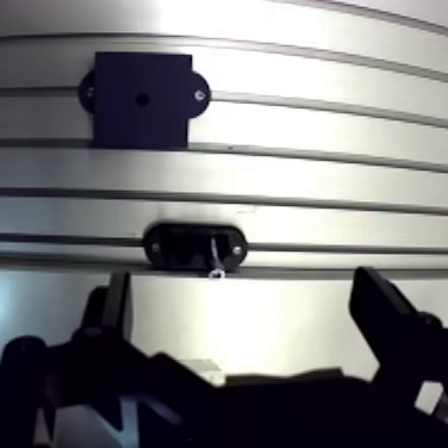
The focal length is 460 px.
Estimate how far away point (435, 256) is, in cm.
47.6
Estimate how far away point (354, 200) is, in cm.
44.7
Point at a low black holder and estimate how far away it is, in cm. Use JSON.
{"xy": [192, 247], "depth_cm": 45.0}
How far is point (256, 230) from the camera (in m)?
0.459
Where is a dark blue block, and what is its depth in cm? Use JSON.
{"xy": [142, 99], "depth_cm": 34.4}
